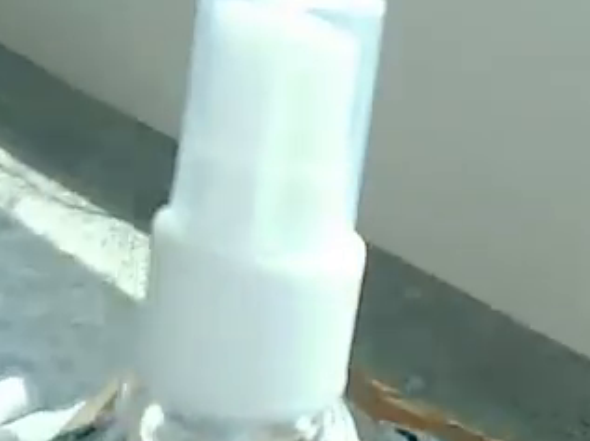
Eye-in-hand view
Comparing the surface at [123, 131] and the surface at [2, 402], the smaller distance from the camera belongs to the surface at [2, 402].
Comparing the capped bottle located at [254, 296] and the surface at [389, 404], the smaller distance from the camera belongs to the capped bottle located at [254, 296].
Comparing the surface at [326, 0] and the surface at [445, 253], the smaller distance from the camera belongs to the surface at [326, 0].
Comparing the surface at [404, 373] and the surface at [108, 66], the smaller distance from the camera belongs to the surface at [404, 373].
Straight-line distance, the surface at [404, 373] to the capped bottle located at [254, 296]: 33.0 centimeters.
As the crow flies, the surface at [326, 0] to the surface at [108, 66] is 47.9 centimeters.
